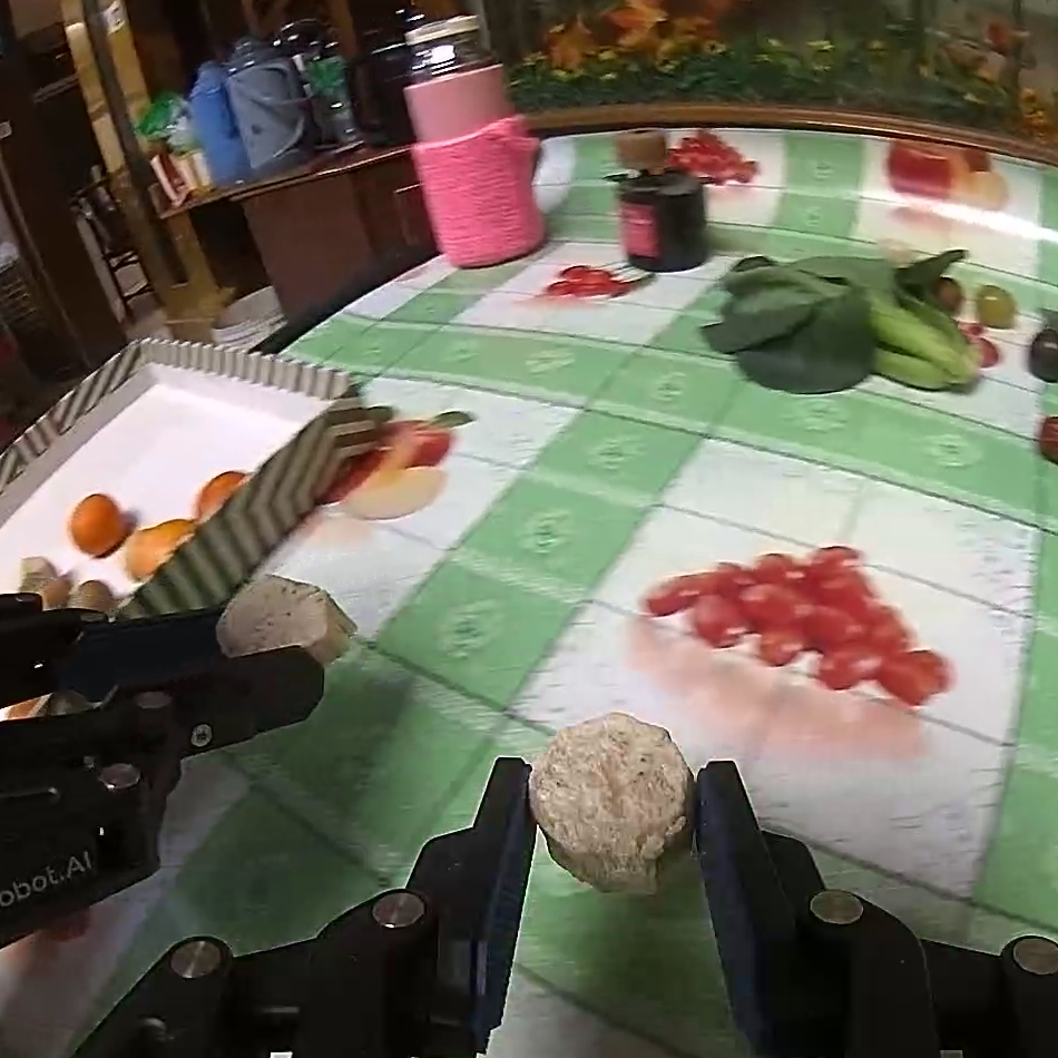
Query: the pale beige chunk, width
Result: around 0.026 m
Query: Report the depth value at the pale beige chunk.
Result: around 0.106 m
